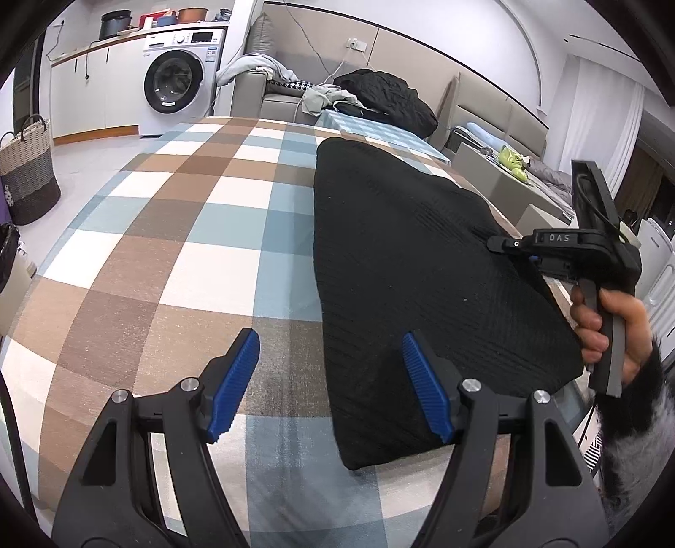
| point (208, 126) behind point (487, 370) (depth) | 12.4 in |
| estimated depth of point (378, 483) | 3.9 in |
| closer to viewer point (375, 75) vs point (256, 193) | point (256, 193) |
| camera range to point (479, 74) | 88.4 in |
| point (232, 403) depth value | 3.0 in |
